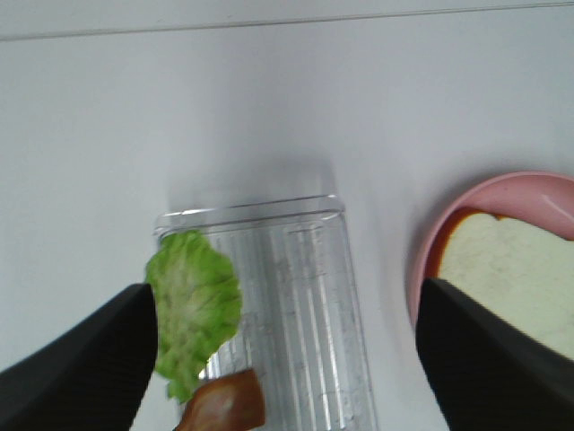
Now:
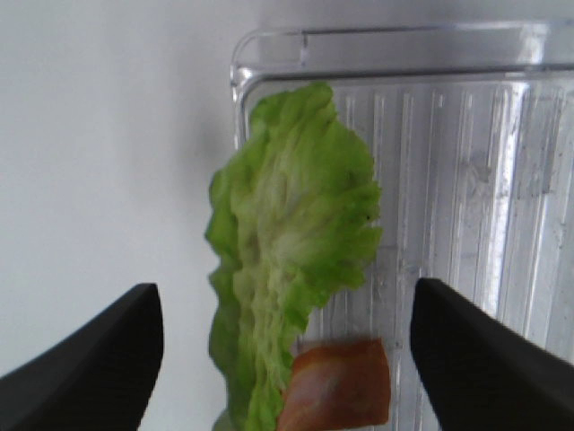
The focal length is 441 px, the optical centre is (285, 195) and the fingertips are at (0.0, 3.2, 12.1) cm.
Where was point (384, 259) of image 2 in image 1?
[247, 321]
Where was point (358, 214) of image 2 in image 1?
[228, 295]
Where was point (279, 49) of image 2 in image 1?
[174, 219]
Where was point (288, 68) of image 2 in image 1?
[179, 226]
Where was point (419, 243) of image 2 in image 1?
[264, 309]
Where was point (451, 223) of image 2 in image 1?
[277, 296]
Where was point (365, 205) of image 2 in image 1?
[231, 290]
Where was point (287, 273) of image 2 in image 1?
[192, 328]
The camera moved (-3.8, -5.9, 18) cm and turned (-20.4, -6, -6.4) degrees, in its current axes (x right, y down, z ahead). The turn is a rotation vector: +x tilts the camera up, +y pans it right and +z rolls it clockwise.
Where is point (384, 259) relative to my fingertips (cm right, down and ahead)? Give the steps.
Same point in image 1: (247, 321)
Lens distortion: small
Without the rotation = (247, 321) rotated by (20.4, 6, 6.4) degrees = (290, 158)
Shift in y = 158 - 259 = -101 px
Pixels from centre = 158 - 195 = -37 px
Depth = (focal length * move down - pixels from centre * move ahead) / shift = (441 * (-5.9) - (-37) * 18) / (-101) = (-2601.9 - (-666)) / (-101) = -1935.9 / (-101) = 19.2 cm
Right of the camera = (x - centre x) * depth / focal length = (384 - 285) * 19.2 / 441 = 4.3 cm
Down from the camera = (y - centre y) * depth / focal length = (259 - 195) * 19.2 / 441 = 2.8 cm
From the fingertips = (right, down, depth) - fingertips = (4.3, 2.8, 19.2) - (0.0, 3.2, 12.1) = (4.3, -0.4, 7.1) cm
Would closing now pinch that exact spot? no
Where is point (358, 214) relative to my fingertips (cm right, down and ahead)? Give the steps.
Same point in image 1: (228, 295)
Lens distortion: small
Without the rotation = (228, 295) rotated by (20.4, 6, 6.4) degrees = (274, 132)
Shift in x = 274 - 358 = -84 px
Pixels from centre = 274 - 285 = -11 px
Depth = (focal length * move right - pixels from centre * move ahead) / shift = (441 * (-3.8) - (-11) * 18) / (-84) = (-1675.8 - (-198)) / (-84) = -1477.8 / (-84) = 17.6 cm
Right of the camera = (x - centre x) * depth / focal length = (358 - 285) * 17.6 / 441 = 2.9 cm
Down from the camera = (y - centre y) * depth / focal length = (214 - 195) * 17.6 / 441 = 0.8 cm
From the fingertips = (right, down, depth) - fingertips = (2.9, 0.8, 17.6) - (0.0, 3.2, 12.1) = (2.9, -2.4, 5.5) cm
Would closing now pinch that exact spot? no
